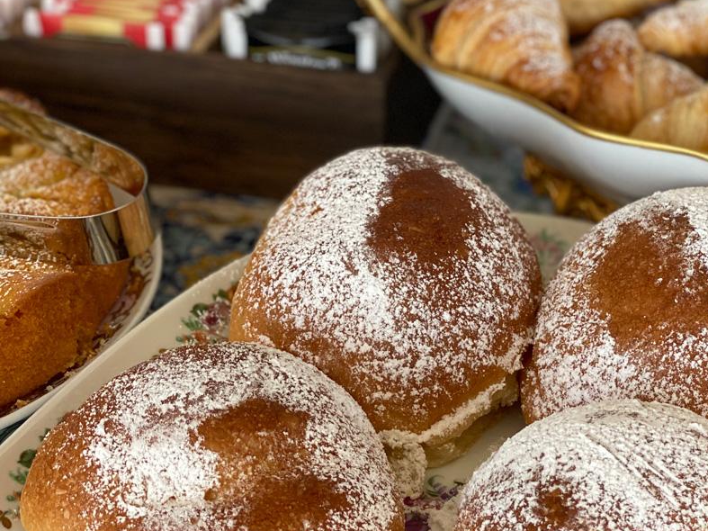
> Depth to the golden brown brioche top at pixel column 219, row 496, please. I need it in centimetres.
Roughly 51.6 cm
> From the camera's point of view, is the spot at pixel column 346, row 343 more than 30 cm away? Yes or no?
Yes
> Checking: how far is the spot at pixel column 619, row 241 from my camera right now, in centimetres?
Roughly 58.3 cm
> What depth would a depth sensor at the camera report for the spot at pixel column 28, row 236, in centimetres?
Roughly 62.4 cm
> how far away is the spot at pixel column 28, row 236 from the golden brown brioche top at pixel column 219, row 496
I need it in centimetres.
Roughly 15.3 cm
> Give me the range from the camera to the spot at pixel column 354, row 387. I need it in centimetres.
Roughly 56.5 cm
